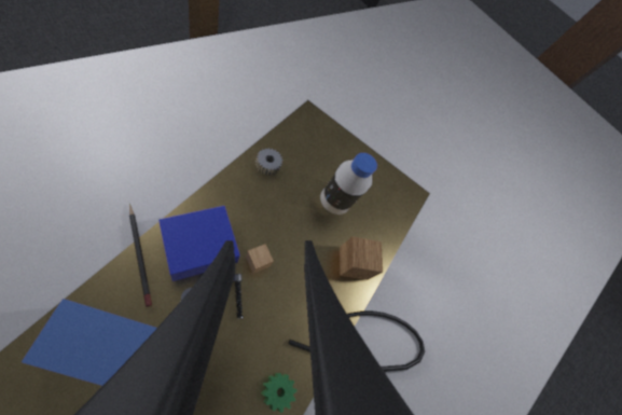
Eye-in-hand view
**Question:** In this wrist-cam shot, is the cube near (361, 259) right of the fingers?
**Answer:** Yes.

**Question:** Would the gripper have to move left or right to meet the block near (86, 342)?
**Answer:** Left.

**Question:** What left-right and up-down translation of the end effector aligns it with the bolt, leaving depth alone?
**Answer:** Left by 5.2 cm, down by 15.4 cm.

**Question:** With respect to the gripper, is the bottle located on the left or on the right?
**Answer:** Right.

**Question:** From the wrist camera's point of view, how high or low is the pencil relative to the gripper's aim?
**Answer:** Down by 11.1 cm.

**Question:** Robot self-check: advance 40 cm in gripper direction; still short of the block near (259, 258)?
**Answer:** No.

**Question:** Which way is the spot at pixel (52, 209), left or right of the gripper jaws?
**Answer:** Left.

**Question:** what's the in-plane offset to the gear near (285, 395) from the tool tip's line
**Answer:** Right by 0.4 cm, down by 22.7 cm.

